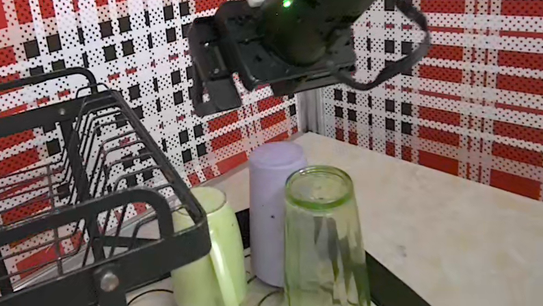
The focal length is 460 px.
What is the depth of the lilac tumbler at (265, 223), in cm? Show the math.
Actual size ≈ 14.6 cm
Endpoints: (256, 276), (281, 141)
Apparent size = √((281 - 256)² + (276 - 141)²) = 137 px
Distance from the camera = focal length · actual size / apparent size = 460 · 14.6 / 137 = 49.0 cm
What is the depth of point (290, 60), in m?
0.317
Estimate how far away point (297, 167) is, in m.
0.470
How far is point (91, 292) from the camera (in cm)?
21.1
